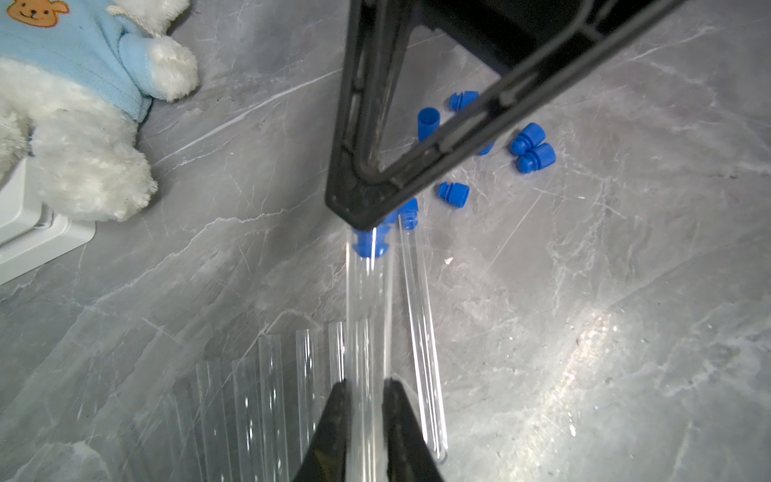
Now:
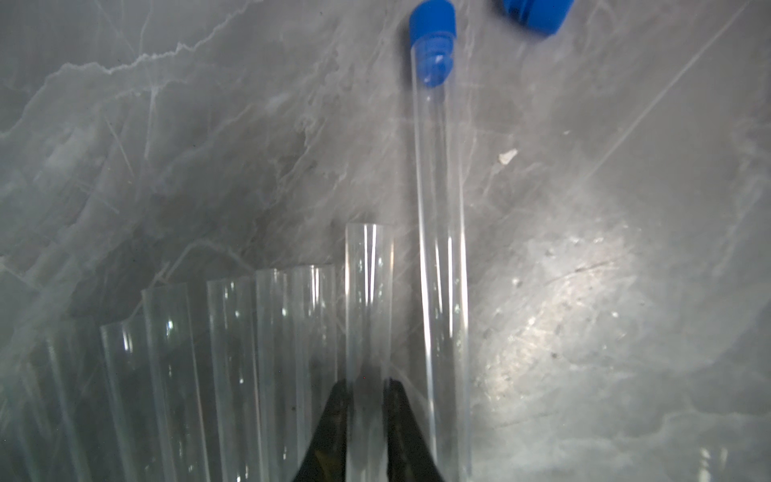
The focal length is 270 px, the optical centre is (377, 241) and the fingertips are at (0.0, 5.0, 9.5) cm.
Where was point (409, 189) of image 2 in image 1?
[401, 278]
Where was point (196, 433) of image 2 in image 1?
[282, 431]
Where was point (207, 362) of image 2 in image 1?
[290, 383]
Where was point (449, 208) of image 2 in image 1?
[422, 288]
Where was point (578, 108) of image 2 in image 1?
[478, 237]
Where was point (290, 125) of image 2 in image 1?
[339, 247]
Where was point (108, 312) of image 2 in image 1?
[227, 356]
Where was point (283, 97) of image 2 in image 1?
[336, 234]
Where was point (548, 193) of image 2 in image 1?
[470, 277]
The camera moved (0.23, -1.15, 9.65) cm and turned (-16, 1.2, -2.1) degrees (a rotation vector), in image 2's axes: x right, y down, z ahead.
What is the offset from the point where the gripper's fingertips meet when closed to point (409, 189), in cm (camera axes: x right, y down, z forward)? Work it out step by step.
Same point in image 1: (401, 278)
Lens distortion: small, but non-square pixels can throw off triangulation
Estimated depth ≈ 10.1 cm
Right of the camera = (x − centre x) × depth / focal length = (409 − 377) × 10.1 / 270 = 1.2 cm
Down from the camera = (y − centre y) × depth / focal length = (189 − 241) × 10.1 / 270 = -1.9 cm
Offset = (right, down, depth) − fingertips = (1.2, -1.9, 10.1) − (0.0, 5.0, 9.5) = (1.2, -6.9, 0.6) cm
Between the fingers? no
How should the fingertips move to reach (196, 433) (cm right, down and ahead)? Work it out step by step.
Same point in image 1: (282, 431)
Lens distortion: small
Corrected for the turn = (282, 431) rotated by (16, -1.2, 2.1) degrees = (284, 333)
Parallax in y = 333 − 433 = -100 px
Pixels from centre = 333 − 241 = 92 px
Depth = (focal length × move down − pixels from centre × move ahead) / parallax = (270 × (-1.15) − 92 × 9.65) / (-100) = (-310.5 − 887.8) / (-100) = -1198.3 / (-100) = 12.0 cm
Right of the camera ≈ -8.1 cm
Down from the camera ≈ 8.0 cm
Offset = (right, down, depth) − fingertips = (-8.1, 8.0, 12.0) − (0.0, 5.0, 9.5) = (-8.1, 3.0, 2.5) cm
Between the fingers? no
